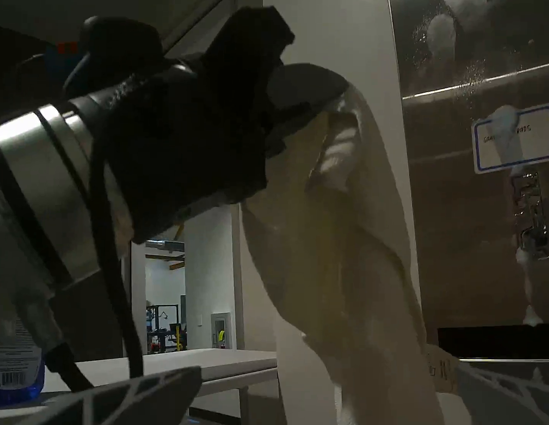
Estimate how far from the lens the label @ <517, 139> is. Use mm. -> 344 millimetres
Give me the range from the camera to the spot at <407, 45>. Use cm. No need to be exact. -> 46 centimetres
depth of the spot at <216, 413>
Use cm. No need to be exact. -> 374 centimetres
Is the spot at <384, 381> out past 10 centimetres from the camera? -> yes
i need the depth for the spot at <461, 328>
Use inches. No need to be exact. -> 14 inches
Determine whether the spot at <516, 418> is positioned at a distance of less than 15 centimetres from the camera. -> yes
